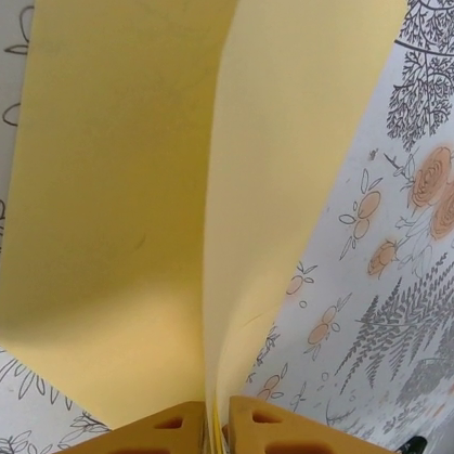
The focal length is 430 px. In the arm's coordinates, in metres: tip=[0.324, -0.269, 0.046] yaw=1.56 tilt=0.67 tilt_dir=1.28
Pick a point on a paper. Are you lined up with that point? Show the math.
Paper: at (116, 217)
Where the gripper would land, going straight down: (138, 331)
Gap right in the picture ≈ 0.000 m
Gap up in the picture ≈ 0.036 m
Picture right, in the arm's axes = (cos(yaw), sin(yaw)) = (cos(1.56), sin(1.56)) = (0.011, 1.000)
Picture up, in the arm's axes = (-sin(yaw), cos(yaw)) = (-1.000, 0.011)
Move = gap right × picture right + gap up × picture up = 0.000 × (0.011, 1.000) + 0.036 × (-1.000, 0.011) = (-0.036, 0.000) m
Goal = tip + move = (0.324, -0.269) + (-0.036, 0.000) = (0.288, -0.269) m
Distance to move = √((-0.036)² + 0.000²) = 0.036 m
Lined up (within 0.02 m)? 0.036 ≥ 0.02, so no
